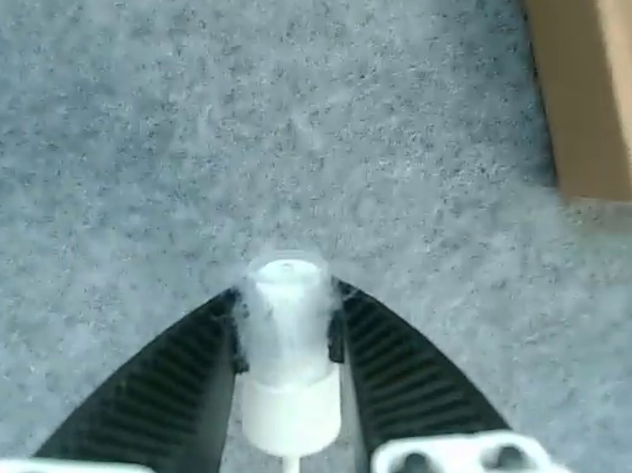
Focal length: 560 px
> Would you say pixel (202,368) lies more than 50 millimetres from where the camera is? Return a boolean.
true
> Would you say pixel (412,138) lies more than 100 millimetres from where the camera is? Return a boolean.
true
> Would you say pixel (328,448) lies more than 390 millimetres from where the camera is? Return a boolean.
false
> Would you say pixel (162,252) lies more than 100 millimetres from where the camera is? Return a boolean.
true
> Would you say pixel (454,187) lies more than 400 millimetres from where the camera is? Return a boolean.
false
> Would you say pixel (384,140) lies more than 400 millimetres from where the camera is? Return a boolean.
false
